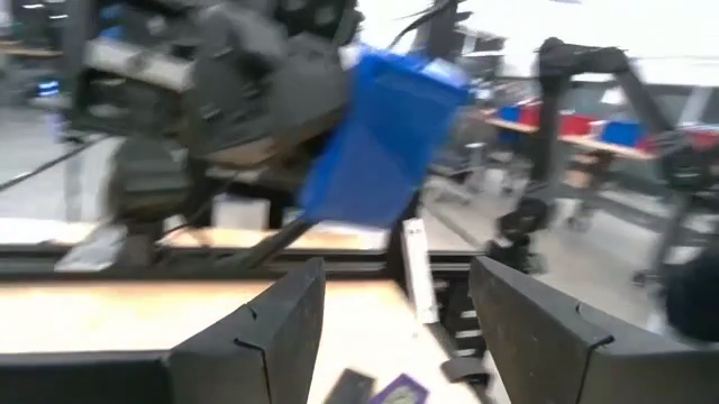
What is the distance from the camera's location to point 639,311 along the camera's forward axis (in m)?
2.375

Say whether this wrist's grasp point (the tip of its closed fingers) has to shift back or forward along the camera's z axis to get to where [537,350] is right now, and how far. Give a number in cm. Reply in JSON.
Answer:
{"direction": "back", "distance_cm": 3.8}

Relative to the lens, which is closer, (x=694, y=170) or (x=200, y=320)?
(x=200, y=320)

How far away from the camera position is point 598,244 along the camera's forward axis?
3499mm

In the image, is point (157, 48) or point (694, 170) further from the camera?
point (694, 170)

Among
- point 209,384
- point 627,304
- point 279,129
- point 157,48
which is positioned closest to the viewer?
point 209,384

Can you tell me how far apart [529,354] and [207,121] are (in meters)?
0.129

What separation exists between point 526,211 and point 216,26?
23.68 inches

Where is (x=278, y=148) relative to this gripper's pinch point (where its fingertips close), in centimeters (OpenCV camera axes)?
(-4.0, -3.9, 2.0)

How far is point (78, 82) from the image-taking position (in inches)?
5.08

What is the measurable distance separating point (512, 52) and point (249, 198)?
4.521 metres

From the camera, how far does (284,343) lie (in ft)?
0.226

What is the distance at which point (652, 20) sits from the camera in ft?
12.226

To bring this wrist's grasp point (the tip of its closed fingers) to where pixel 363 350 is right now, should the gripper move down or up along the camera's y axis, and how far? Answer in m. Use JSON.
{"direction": "down", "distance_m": 0.145}

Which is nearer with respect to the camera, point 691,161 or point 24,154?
point 691,161

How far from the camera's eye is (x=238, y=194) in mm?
769

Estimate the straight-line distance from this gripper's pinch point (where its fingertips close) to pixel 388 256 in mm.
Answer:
463

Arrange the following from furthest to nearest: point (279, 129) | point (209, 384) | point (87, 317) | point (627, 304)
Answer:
point (627, 304) > point (87, 317) > point (279, 129) > point (209, 384)

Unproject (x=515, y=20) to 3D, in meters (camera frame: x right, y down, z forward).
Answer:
(1.806, -2.192, 4.268)

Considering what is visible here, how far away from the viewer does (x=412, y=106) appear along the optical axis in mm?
108

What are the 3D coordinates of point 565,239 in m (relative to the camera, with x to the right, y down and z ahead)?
(1.946, 0.325, 3.462)

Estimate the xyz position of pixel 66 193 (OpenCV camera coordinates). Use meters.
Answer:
(-2.235, -0.092, 2.719)

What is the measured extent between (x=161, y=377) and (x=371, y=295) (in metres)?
0.504

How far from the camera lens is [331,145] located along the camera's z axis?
0.113 meters

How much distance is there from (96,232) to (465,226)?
3.270 metres

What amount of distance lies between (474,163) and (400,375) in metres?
4.107

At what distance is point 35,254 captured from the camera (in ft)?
1.478
